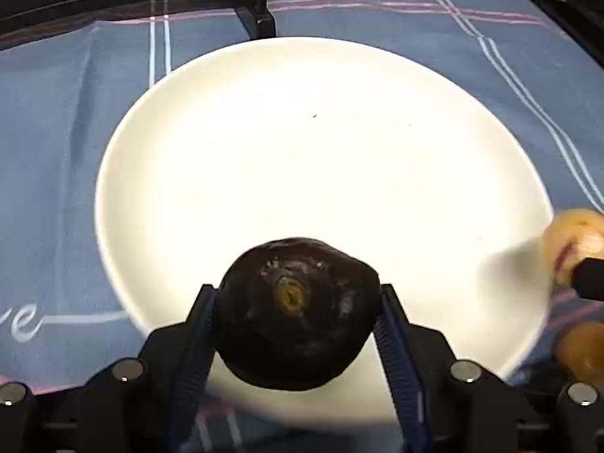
> Suppose the white plate at 341,143 doesn't move. Would the dark purple fruit at 296,308 have to travel farther from the camera or closer to the camera to reach it?
Farther
> Starting from the dark purple fruit at 296,308, which way in the image do you go to reach the white plate at 341,143: up or down?
Up
> Is the width of the dark purple fruit at 296,308 smaller than 0.056 metres? Answer yes or no.
Yes
